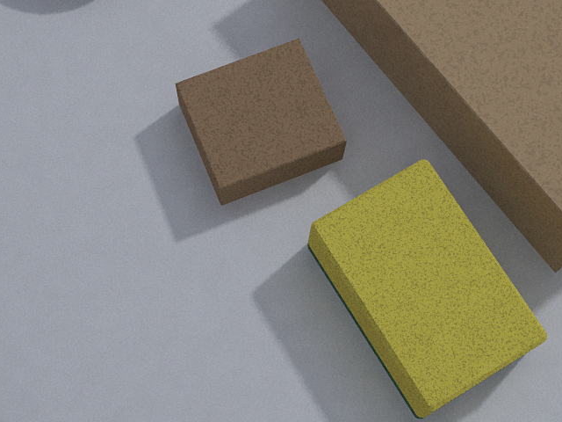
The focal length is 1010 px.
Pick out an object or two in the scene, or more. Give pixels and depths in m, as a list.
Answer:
- box (261, 121): 0.554 m
- sponge (423, 287): 0.519 m

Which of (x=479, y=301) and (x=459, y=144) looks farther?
(x=459, y=144)

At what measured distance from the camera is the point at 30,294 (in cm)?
55.3

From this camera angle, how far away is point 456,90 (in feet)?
1.737

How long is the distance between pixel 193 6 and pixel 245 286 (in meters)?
0.175

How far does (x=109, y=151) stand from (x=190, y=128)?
0.162 ft

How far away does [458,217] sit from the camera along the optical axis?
0.531m

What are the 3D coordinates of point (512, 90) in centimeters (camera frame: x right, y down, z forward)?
(12.1, -6.3, 53.0)

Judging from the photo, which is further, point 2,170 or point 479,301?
point 2,170

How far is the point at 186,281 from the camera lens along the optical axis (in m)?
0.557

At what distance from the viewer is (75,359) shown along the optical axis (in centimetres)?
54.3

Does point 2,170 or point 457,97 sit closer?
point 457,97

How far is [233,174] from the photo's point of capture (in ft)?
1.787

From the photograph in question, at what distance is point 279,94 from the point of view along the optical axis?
0.559 meters

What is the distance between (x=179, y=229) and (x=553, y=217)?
0.202 meters

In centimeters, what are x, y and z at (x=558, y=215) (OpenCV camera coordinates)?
(14.1, 0.2, 51.5)

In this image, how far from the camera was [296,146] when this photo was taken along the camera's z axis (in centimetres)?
55.0

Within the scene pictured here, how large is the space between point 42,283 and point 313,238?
15.2 cm
